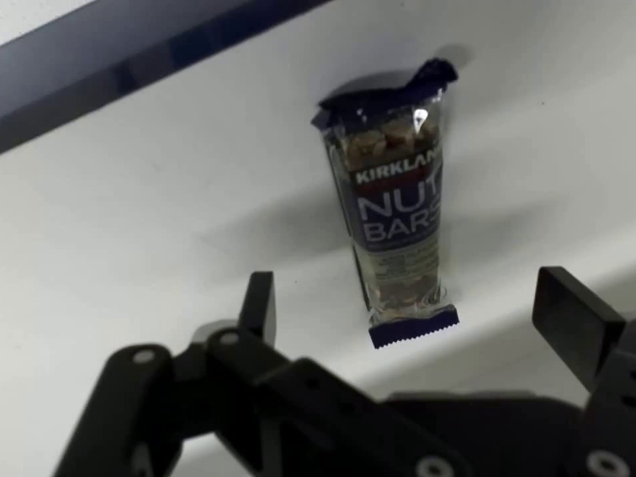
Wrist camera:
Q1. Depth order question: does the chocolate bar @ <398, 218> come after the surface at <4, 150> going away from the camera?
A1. yes

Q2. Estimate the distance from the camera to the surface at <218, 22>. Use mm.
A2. Around 135 millimeters.

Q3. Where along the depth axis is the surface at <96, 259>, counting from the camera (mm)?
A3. 167 millimeters from the camera.

